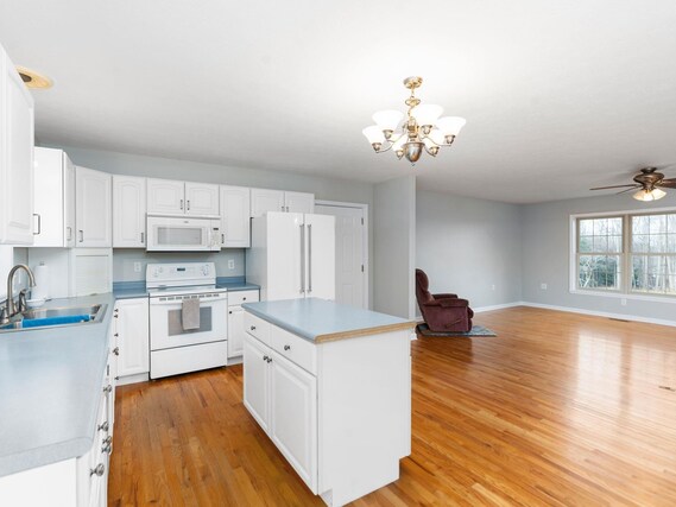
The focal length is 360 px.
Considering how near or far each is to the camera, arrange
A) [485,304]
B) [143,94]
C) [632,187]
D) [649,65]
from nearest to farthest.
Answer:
1. [649,65]
2. [143,94]
3. [632,187]
4. [485,304]

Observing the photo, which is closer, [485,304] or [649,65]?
[649,65]

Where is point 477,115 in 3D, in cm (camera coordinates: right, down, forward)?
(112, -111, 284)

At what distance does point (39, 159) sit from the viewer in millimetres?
2771

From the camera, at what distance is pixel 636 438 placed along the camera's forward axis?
2.39 metres

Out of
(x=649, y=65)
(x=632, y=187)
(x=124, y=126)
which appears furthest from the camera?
(x=632, y=187)

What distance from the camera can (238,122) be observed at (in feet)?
10.0

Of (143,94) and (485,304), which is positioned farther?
(485,304)

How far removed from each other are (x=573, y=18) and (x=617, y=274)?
679cm

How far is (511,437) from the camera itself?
8.05 feet

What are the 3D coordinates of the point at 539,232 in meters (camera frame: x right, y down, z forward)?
(4.50, -0.48, 7.80)

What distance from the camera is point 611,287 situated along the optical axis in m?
6.75

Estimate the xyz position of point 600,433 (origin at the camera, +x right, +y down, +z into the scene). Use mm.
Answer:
(1859, 1276, 2465)

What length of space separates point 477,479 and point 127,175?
4252 millimetres

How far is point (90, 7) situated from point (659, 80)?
3180mm

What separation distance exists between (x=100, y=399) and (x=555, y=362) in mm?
4399

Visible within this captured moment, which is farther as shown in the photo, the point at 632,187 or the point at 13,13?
the point at 632,187

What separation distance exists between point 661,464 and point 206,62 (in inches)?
142

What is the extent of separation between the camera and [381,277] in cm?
564

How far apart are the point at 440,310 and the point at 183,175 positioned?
4.00 meters

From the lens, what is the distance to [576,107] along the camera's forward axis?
2.64m

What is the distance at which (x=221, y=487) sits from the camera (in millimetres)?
2023

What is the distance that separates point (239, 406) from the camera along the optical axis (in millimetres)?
3030
